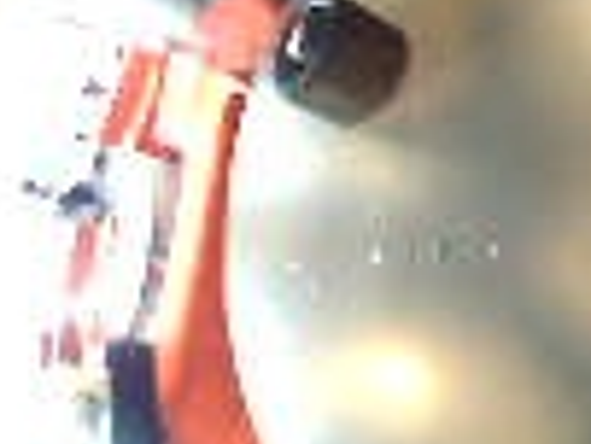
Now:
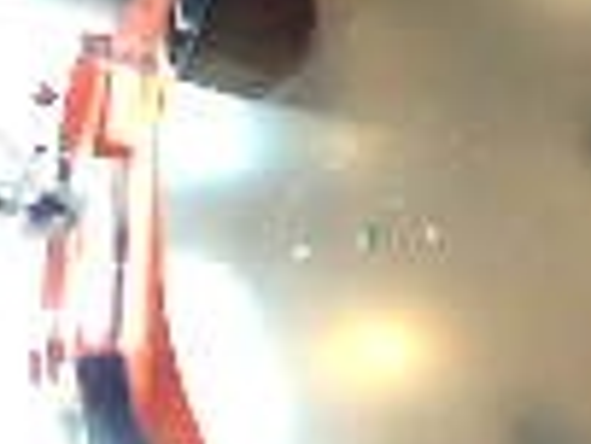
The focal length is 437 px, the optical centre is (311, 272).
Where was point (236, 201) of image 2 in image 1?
[319, 211]
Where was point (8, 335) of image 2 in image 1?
[19, 317]
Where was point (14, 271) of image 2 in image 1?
[37, 255]
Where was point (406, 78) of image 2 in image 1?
[484, 127]
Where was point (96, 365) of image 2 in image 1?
[126, 350]
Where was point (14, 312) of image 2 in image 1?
[34, 294]
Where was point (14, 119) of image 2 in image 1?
[65, 109]
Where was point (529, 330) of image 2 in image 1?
[565, 328]
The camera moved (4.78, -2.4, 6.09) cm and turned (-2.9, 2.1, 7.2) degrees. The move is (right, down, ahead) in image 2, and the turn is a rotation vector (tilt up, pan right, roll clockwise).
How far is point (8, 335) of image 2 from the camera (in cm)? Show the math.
In image 1: (19, 317)
Lens distortion: too large to triangulate
Depth ≈ 415.7 cm
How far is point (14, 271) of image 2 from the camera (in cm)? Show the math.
In image 1: (37, 255)
Lens distortion: too large to triangulate
Depth ≈ 424.5 cm
